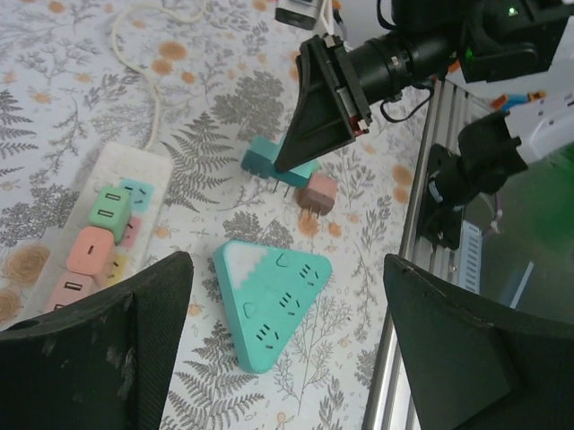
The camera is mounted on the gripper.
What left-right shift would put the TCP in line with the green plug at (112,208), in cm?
Left: 15.7 cm
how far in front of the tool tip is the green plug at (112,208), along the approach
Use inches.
4.9 in
